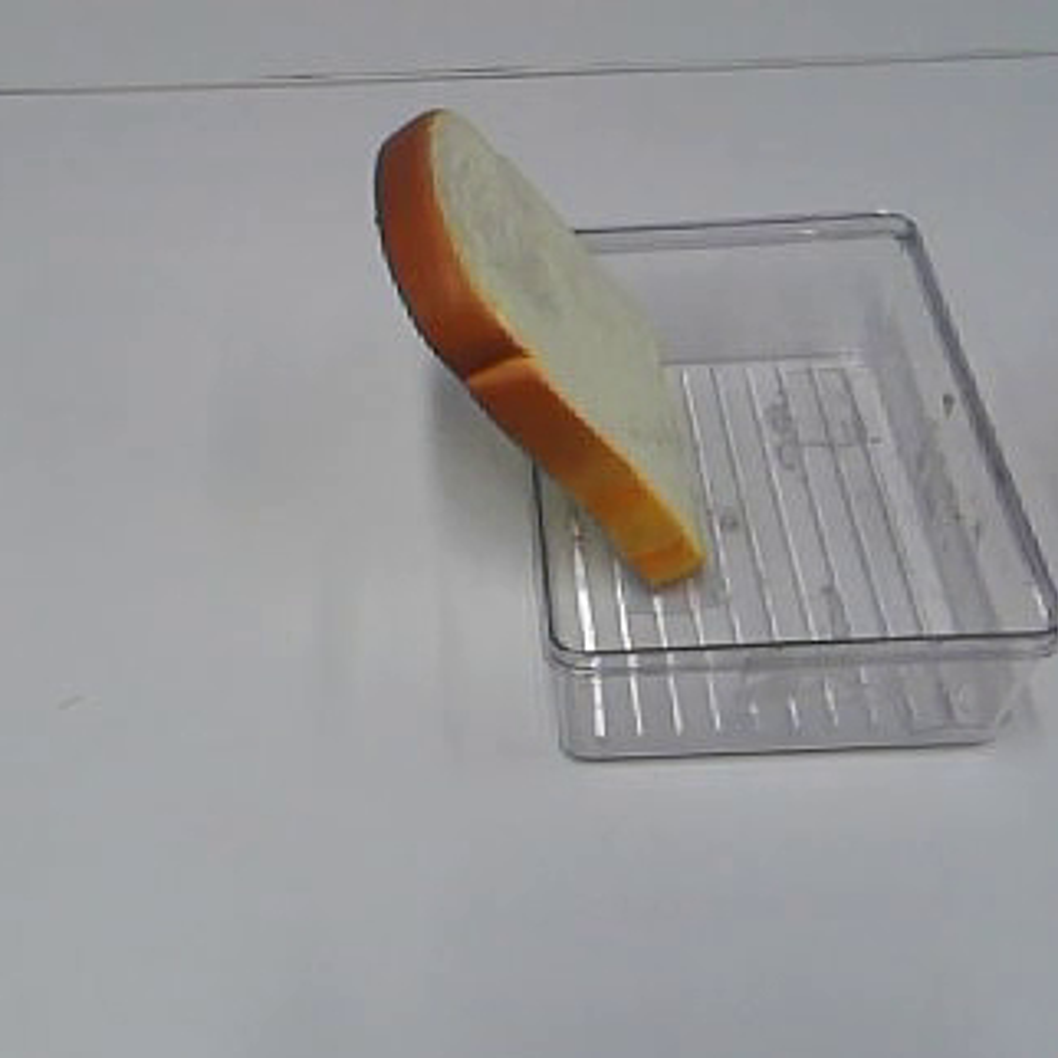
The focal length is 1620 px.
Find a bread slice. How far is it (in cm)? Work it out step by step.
Location: (553, 346)
Opposite edges: (383, 152), (702, 519)
Size in pixels = sqrt((702 - 383)**2 + (519 - 152)**2) = 486 px
Physical size ~ 14.5 cm
Distance from the camera = focal length * physical size / size in pixels = 1620 * 14.5 / 486 = 48.3 cm
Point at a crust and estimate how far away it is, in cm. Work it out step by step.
Location: (464, 330)
Opposite edges: (383, 145), (648, 580)
Size in pixels = sqrt((648 - 383)**2 + (580 - 145)**2) = 509 px
Physical size ~ 14.5 cm
Distance from the camera = focal length * physical size / size in pixels = 1620 * 14.5 / 509 = 46.1 cm
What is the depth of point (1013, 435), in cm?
53.8
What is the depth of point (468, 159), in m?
0.460
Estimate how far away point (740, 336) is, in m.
0.564
